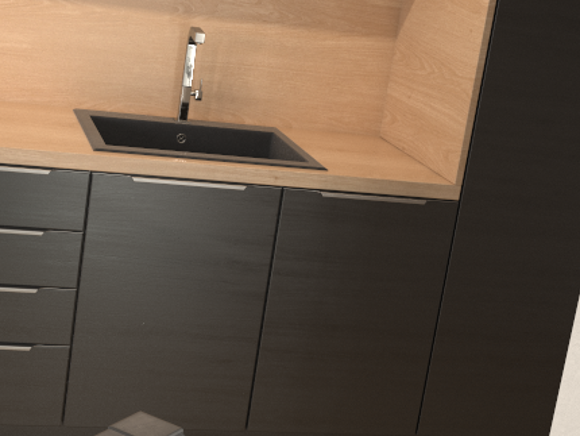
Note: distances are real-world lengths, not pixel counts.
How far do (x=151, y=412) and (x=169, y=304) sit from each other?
12.0 inches

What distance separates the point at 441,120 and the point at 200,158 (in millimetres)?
719

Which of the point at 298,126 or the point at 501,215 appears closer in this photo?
the point at 501,215

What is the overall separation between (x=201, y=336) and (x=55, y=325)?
38cm

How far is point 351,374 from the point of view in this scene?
3314 mm

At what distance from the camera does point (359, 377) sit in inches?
131

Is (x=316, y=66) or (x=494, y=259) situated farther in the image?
(x=316, y=66)

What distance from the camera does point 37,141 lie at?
299 cm

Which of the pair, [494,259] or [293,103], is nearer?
[494,259]

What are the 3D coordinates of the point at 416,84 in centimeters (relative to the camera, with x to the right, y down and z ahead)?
(37, -39, 353)

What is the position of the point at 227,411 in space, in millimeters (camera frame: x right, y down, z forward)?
(-170, 520, 3243)

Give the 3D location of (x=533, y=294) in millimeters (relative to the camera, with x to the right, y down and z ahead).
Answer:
(682, 215, 3401)

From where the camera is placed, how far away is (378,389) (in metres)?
3.35

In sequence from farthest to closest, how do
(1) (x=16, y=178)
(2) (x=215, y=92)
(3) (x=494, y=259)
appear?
(2) (x=215, y=92), (3) (x=494, y=259), (1) (x=16, y=178)

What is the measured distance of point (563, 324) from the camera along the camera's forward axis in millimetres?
3454

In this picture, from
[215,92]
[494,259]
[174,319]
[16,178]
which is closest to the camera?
[16,178]

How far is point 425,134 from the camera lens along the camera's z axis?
344cm

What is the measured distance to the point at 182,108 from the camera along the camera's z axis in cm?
348

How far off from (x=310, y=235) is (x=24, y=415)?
88cm

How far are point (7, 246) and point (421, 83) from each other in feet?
4.26

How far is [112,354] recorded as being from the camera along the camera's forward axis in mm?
3106

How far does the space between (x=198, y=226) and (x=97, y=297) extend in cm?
32

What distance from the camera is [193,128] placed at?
11.4 ft
